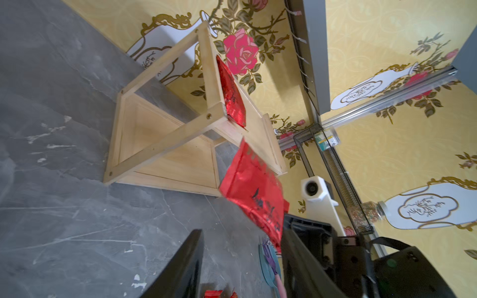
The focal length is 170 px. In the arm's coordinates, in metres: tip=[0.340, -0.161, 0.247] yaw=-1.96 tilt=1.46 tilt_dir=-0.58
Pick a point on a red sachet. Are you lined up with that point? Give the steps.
Red sachet: at (250, 186)
Spot straight below the gripper: (38, 294)
Offset right in the picture ≈ 0.017 m
Offset up in the picture ≈ 0.045 m
Picture right, in the arm's axes = (cos(yaw), sin(yaw)) = (cos(-1.96), sin(-1.96)) = (-0.379, -0.925)
Picture up, in the arm's axes = (-sin(yaw), cos(yaw)) = (0.925, -0.379)
Move = offset right · picture right + offset up · picture up = 0.017 · (-0.379, -0.925) + 0.045 · (0.925, -0.379) = (0.035, -0.033) m
New position = tip + move = (0.340, -0.161) + (0.035, -0.033) = (0.375, -0.194) m
Distance to move = √(0.035² + (-0.033)²) = 0.048 m
Lined up (within 0.02 m)? 0.048 ≥ 0.02, so no
